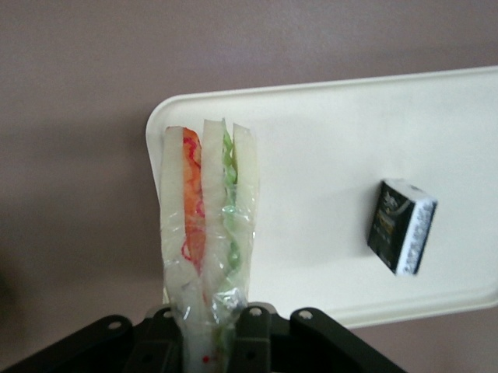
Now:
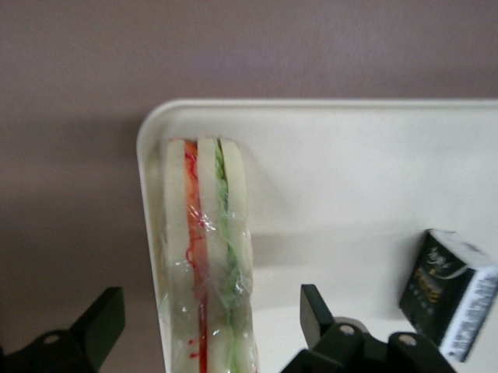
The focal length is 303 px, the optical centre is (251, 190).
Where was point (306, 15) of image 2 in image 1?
[270, 18]
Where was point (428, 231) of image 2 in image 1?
[383, 181]
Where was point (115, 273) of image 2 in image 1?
[134, 247]
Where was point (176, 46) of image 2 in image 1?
[168, 51]
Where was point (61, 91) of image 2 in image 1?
[74, 97]
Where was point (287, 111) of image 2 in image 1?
[263, 96]
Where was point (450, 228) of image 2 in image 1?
[399, 177]
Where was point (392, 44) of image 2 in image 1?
[339, 36]
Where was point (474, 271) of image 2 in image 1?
[414, 203]
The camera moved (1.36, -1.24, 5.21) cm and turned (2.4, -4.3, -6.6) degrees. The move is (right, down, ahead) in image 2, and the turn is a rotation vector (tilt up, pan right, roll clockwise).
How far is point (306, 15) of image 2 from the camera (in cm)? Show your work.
Same point in image 1: (270, 18)
Lens distortion: small
Without the rotation = (270, 18) rotated by (-2.4, 4.3, 6.6) degrees = (311, 37)
Disparity in y = 37 − 15 = 22 px
Pixels from centre = 37 − 190 = -153 px
Depth = (focal length × move down − pixels from centre × move ahead) / disparity = (303 × (-1.24) − (-153) × 5.21) / 22 = (-375.72 − (-797.13)) / 22 = 421.41 / 22 = 19.2 cm
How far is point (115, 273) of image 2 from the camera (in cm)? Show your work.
Same point in image 1: (134, 247)
Lens distortion: small
Without the rotation = (134, 247) rotated by (-2.4, 4.3, 6.6) degrees = (152, 246)
Disparity in x = 152 − 115 = 37 px
Pixels from centre = 152 − 251 = -99 px
Depth = (focal length × move right − pixels from centre × move ahead) / disparity = (303 × 1.36 − (-99) × 5.21) / 37 = (412.08 − (-515.79)) / 37 = 927.87 / 37 = 25.1 cm
